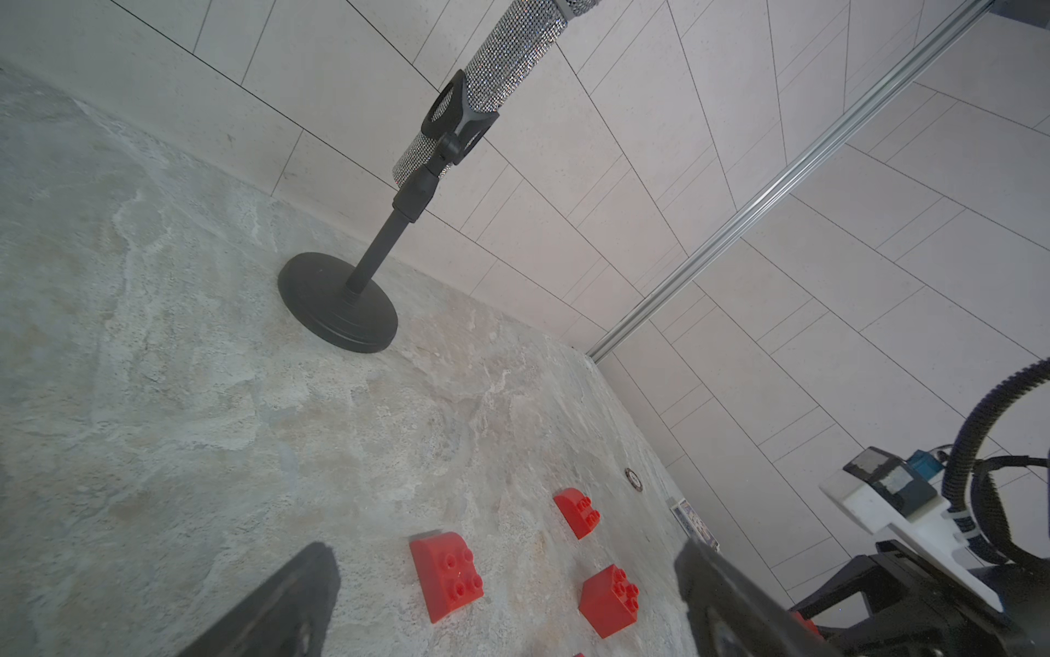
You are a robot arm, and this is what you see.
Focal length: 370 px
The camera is 8.2 inches above the work surface.
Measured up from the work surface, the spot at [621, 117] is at 12.8 inches.
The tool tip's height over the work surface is 5.6 inches.
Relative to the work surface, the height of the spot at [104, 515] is 0.0 inches.
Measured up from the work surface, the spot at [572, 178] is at 8.9 inches.
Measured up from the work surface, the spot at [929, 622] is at 7.7 inches.
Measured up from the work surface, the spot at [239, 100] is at 2.3 inches.
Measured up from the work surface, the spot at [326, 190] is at 0.9 inches.
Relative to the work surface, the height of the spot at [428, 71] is 7.4 inches.
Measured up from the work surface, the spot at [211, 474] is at 0.0 inches.
